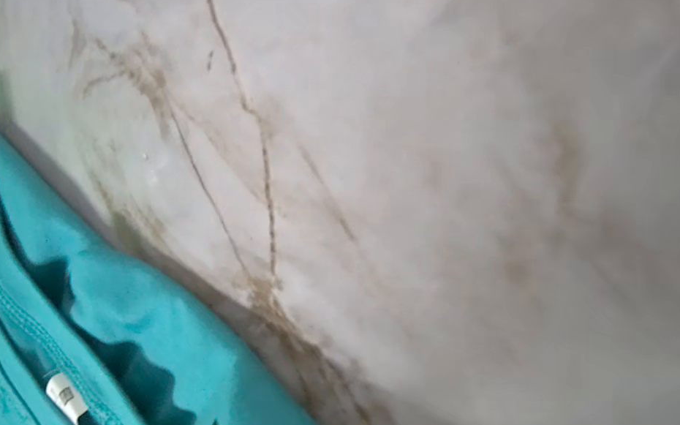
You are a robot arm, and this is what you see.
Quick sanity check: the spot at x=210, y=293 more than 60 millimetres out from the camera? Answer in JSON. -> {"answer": true}
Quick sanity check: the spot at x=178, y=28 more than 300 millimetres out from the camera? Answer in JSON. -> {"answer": false}
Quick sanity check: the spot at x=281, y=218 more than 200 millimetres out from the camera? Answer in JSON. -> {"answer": false}
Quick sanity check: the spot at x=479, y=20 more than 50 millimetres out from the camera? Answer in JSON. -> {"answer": true}
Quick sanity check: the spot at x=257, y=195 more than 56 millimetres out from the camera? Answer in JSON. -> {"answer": true}
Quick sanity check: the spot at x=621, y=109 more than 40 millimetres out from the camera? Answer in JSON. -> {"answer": true}
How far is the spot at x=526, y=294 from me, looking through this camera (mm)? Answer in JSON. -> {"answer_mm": 77}
